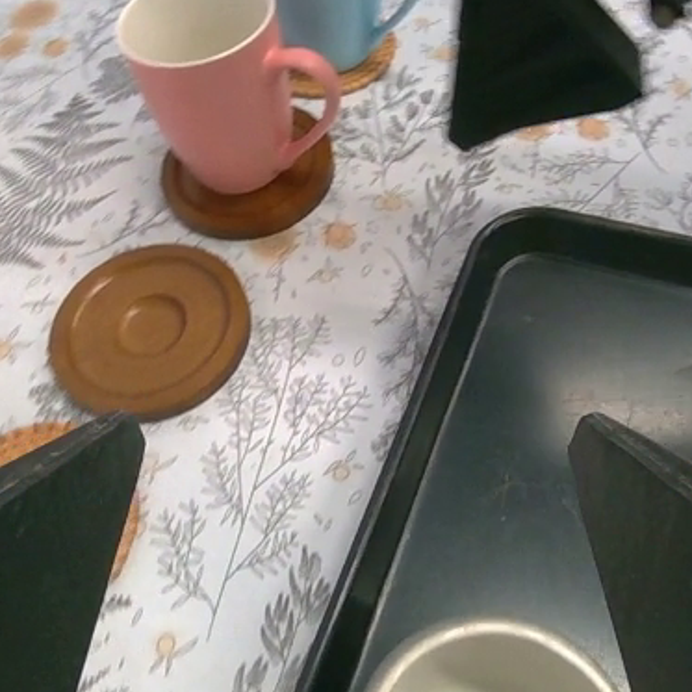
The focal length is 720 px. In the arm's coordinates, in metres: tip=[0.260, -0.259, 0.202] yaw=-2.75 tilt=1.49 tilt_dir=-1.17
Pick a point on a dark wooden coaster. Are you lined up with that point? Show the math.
Dark wooden coaster: at (151, 334)
Where the gripper would land if it went straight down: (407, 634)
Gap right in the image ≈ -0.134 m
Gap up in the image ≈ 0.154 m
Image right, in the arm's axes = (cos(yaw), sin(yaw)) = (cos(-2.75), sin(-2.75)) = (-0.924, -0.382)
Image up, in the arm's axes = (-sin(yaw), cos(yaw)) = (0.382, -0.924)
Move = gap right × image right + gap up × image up = -0.134 × (-0.924, -0.382) + 0.154 × (0.382, -0.924) = (0.183, -0.091) m
New position = tip + move = (0.260, -0.259) + (0.183, -0.091) = (0.443, -0.350) m
Distance to move = √(0.183² + (-0.091)²) = 0.204 m
Lined up (within 0.02 m)? 0.204 ≥ 0.02, so no
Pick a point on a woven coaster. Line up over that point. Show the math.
Woven coaster: at (373, 67)
Where the gripper would land if it went straight down: (407, 634)
Gap right in the image ≈ -0.012 m
Gap up in the image ≈ 0.360 m
Image right, in the arm's axes = (cos(yaw), sin(yaw)) = (cos(-2.75), sin(-2.75)) = (-0.924, -0.382)
Image up, in the arm's axes = (-sin(yaw), cos(yaw)) = (0.382, -0.924)
Move = gap right × image right + gap up × image up = -0.012 × (-0.924, -0.382) + 0.360 × (0.382, -0.924) = (0.149, -0.328) m
New position = tip + move = (0.260, -0.259) + (0.149, -0.328) = (0.409, -0.587) m
Distance to move = √(0.149² + (-0.328)²) = 0.360 m
Lined up before the move (within 0.02 m)? 0.360 ≥ 0.02, so no
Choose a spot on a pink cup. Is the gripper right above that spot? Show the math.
Pink cup: at (195, 34)
Where the gripper would land if it went straight down: (407, 634)
Gap right in the image ≈ -0.106 m
Gap up in the image ≈ 0.304 m
Image right, in the arm's axes = (cos(yaw), sin(yaw)) = (cos(-2.75), sin(-2.75)) = (-0.924, -0.382)
Image up, in the arm's axes = (-sin(yaw), cos(yaw)) = (0.382, -0.924)
Move = gap right × image right + gap up × image up = -0.106 × (-0.924, -0.382) + 0.304 × (0.382, -0.924) = (0.214, -0.240) m
New position = tip + move = (0.260, -0.259) + (0.214, -0.240) = (0.474, -0.499) m
Distance to move = √(0.214² + (-0.240)²) = 0.322 m
Lined up (within 0.02 m)? 0.322 ≥ 0.02, so no
